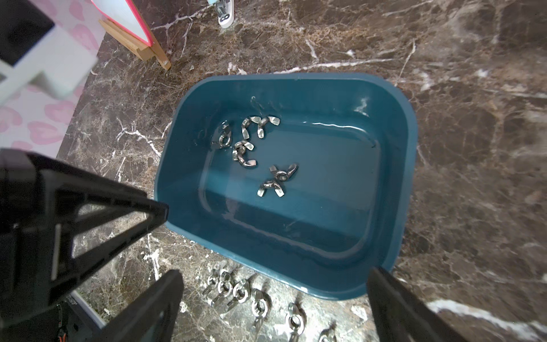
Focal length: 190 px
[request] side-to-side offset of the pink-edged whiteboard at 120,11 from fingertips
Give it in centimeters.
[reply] left by 24.4 centimeters
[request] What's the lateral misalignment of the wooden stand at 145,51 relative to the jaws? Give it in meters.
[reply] left by 0.213 meters
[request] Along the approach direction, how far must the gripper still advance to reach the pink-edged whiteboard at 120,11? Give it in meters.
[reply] approx. 0.315 meters
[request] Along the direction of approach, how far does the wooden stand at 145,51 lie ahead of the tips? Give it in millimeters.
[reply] approx. 304 millimeters
